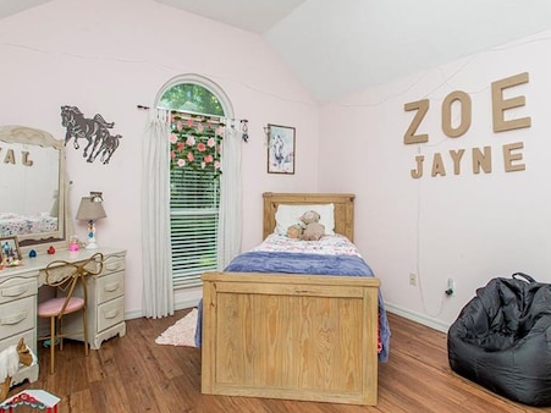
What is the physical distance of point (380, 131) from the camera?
337 centimetres

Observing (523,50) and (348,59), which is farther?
(348,59)

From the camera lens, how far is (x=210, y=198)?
11.7 ft

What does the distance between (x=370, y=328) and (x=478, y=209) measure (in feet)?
4.79

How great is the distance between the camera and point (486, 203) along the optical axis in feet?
8.14

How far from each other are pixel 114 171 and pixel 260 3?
2.10 metres

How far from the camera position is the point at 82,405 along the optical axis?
1.88 metres

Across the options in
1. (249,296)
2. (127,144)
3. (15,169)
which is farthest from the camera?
(127,144)

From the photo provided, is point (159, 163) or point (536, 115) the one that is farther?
point (159, 163)

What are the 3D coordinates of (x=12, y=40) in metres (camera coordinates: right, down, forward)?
(-2.01, -1.28, 2.59)

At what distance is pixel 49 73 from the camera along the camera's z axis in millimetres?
2740

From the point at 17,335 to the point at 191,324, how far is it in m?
1.25

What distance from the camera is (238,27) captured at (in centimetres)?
359

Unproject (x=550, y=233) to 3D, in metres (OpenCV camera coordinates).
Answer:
(1.85, 0.18, 2.13)

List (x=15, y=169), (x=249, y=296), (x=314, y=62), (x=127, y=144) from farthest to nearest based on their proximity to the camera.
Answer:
(x=314, y=62)
(x=127, y=144)
(x=15, y=169)
(x=249, y=296)

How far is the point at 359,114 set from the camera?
3.61 m

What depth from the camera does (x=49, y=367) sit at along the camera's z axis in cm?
229

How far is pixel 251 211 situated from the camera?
375 centimetres

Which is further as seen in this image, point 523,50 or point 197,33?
point 197,33

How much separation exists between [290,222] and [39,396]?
7.77ft

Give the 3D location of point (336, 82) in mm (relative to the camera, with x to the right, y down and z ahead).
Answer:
(711, -1432, 3708)

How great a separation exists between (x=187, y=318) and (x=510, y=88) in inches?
129

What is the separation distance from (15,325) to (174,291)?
1.42m
